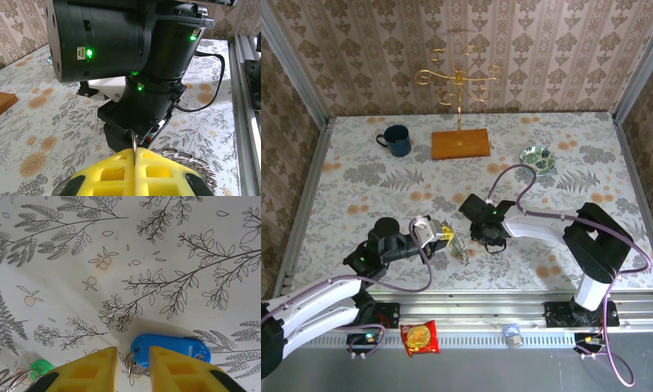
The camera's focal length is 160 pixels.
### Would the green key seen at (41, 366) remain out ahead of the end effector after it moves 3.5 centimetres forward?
no

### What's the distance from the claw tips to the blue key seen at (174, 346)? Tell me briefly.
Measured at the fingertips, my distance to the blue key seen at (174, 346) is 2.6 centimetres.

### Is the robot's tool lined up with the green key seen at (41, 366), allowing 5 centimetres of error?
no

